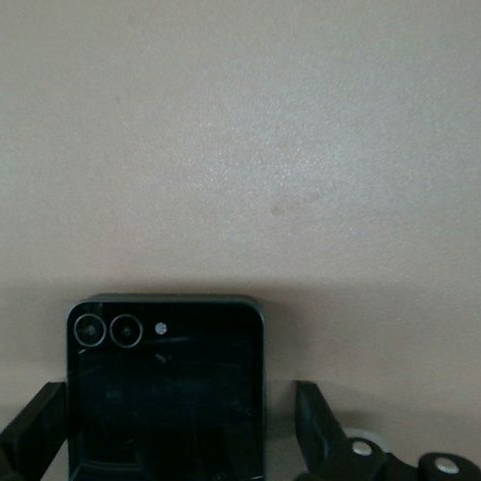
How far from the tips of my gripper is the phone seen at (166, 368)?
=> approximately 39 millimeters
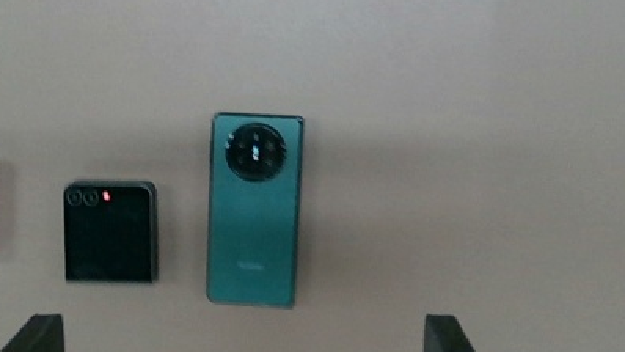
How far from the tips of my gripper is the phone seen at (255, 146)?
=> approximately 313 millimeters
